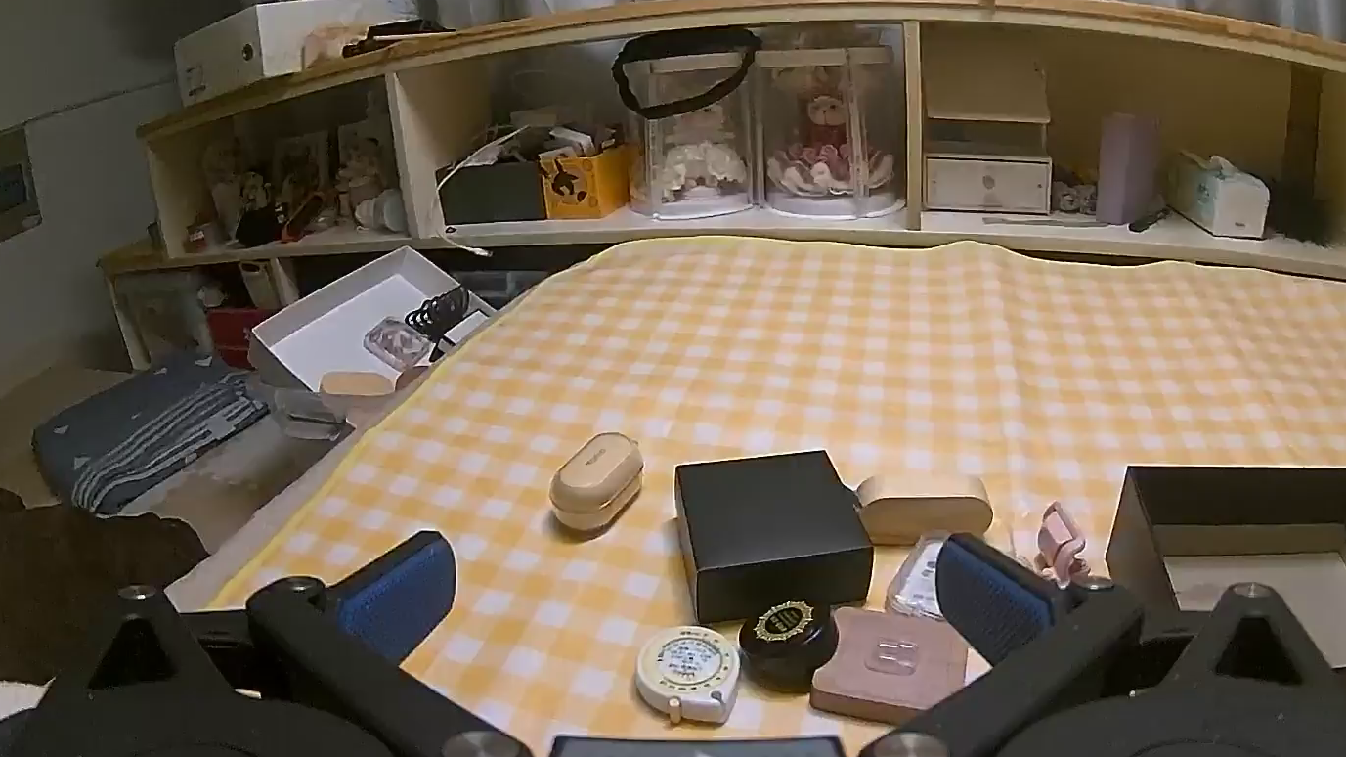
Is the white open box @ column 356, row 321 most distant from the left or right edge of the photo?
right

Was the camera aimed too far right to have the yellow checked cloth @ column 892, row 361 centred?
no

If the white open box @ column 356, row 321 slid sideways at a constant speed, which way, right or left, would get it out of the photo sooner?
left

